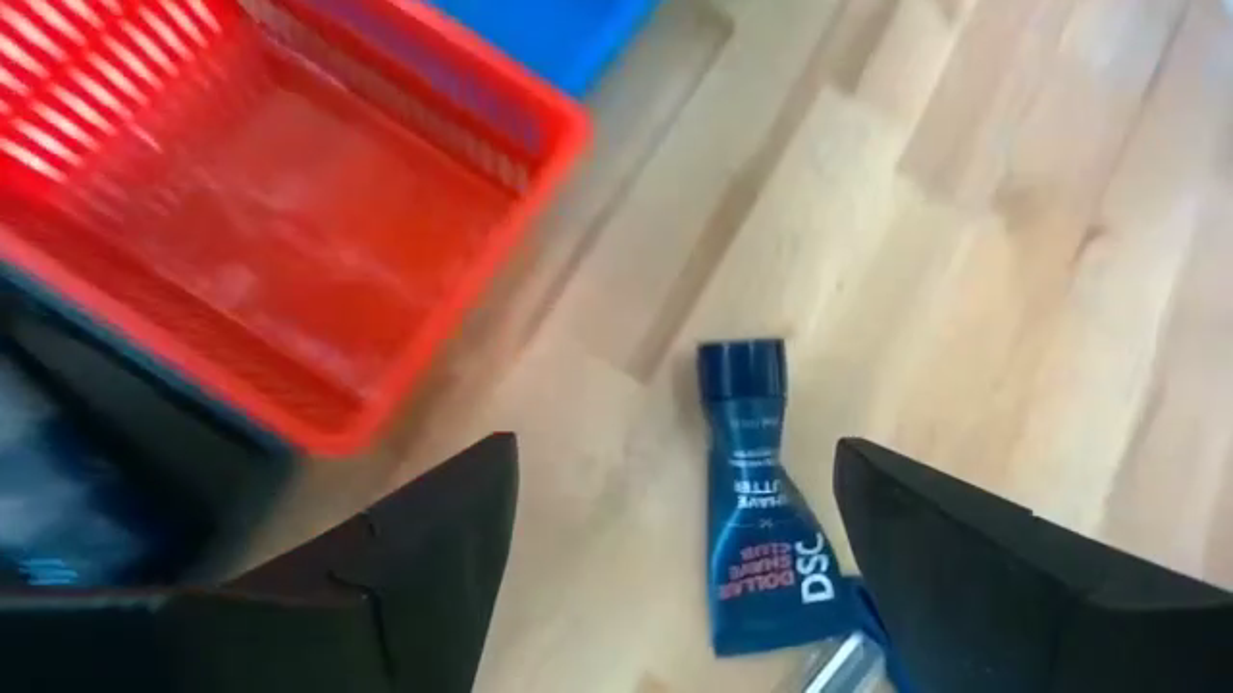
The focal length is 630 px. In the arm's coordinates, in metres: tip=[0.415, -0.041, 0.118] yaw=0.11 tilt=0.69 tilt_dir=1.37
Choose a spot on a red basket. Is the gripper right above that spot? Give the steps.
Red basket: pixel (291, 214)
Going straight down, the gripper lands at: (567, 507)
Error right in the picture ≈ -0.106 m
Error up in the picture ≈ 0.104 m
Picture right, in the arm's axes = (cos(yaw), sin(yaw)) = (cos(0.11), sin(0.11)) = (0.994, 0.110)
Picture up, in the arm's axes = (-sin(yaw), cos(yaw)) = (-0.110, 0.994)
Move = error right × picture right + error up × picture up = -0.106 × (0.994, 0.110) + 0.104 × (-0.110, 0.994) = (-0.117, 0.092) m
New position = tip + move = (0.415, -0.041) + (-0.117, 0.092) = (0.298, 0.051) m
Distance to move = √((-0.117)² + 0.092²) = 0.149 m
Lined up (within 0.02 m)? 0.149 ≥ 0.02, so no
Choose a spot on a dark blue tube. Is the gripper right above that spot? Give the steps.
Dark blue tube: pixel (756, 489)
Going straight down, the gripper lands at: (567, 507)
Error right in the picture ≈ 0.060 m
Error up in the picture ≈ 0.004 m
Picture right, in the arm's axes = (cos(yaw), sin(yaw)) = (cos(0.11), sin(0.11)) = (0.994, 0.110)
Picture up, in the arm's axes = (-sin(yaw), cos(yaw)) = (-0.110, 0.994)
Move = error right × picture right + error up × picture up = 0.060 × (0.994, 0.110) + 0.004 × (-0.110, 0.994) = (0.059, 0.011) m
New position = tip + move = (0.415, -0.041) + (0.059, 0.011) = (0.474, -0.030) m
Distance to move = √(0.059² + 0.011²) = 0.060 m
Lined up (within 0.02 m)? 0.060 ≥ 0.02, so no
